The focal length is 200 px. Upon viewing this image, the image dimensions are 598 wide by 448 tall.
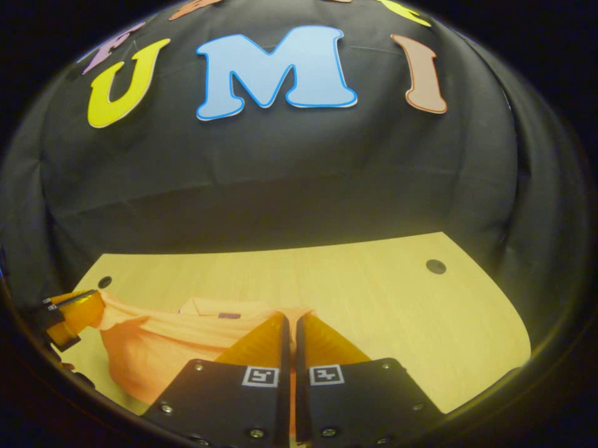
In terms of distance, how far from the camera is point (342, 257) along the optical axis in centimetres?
42.3

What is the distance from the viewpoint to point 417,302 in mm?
287

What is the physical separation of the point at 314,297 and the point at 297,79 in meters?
0.485

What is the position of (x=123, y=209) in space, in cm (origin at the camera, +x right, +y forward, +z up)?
(-49.6, 39.6, 5.3)

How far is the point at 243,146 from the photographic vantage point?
0.373 meters

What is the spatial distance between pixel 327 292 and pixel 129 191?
55.4cm

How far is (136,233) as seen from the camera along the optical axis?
434 mm

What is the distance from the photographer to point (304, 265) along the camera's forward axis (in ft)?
1.330

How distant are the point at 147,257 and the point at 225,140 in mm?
401

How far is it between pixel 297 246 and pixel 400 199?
0.294 m

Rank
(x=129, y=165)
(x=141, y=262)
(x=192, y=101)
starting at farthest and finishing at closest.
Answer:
(x=141, y=262) → (x=129, y=165) → (x=192, y=101)

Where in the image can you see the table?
(390, 298)

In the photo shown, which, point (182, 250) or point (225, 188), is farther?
point (182, 250)

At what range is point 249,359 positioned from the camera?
0.074 metres

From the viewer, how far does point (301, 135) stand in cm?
37.2

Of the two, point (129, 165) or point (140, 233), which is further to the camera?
point (140, 233)

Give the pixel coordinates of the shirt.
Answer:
(159, 348)

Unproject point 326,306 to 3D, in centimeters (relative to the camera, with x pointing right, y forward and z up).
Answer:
(4.8, 30.5, -15.6)

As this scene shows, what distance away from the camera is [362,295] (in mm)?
320
